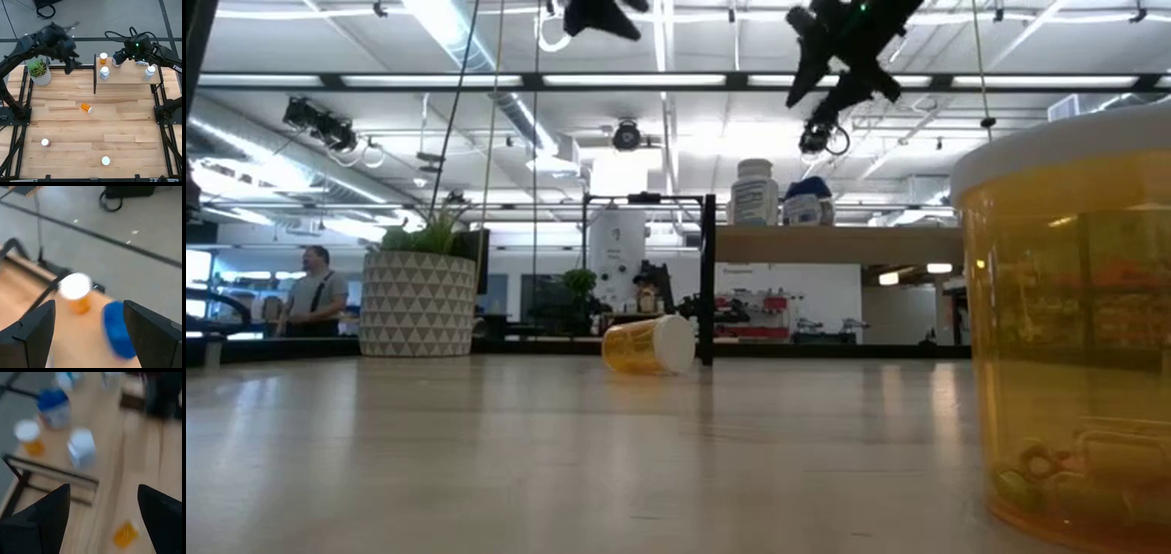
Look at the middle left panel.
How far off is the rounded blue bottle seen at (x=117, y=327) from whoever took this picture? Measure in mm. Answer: 190 mm
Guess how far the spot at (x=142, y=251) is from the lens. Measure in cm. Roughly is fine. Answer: 170 cm
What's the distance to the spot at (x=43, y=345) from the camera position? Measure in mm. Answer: 77 mm
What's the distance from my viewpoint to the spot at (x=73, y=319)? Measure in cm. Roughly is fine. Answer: 29 cm
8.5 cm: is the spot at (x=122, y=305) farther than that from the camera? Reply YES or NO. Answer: YES
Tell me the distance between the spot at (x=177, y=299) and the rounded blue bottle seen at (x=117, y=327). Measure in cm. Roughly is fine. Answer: 137 cm
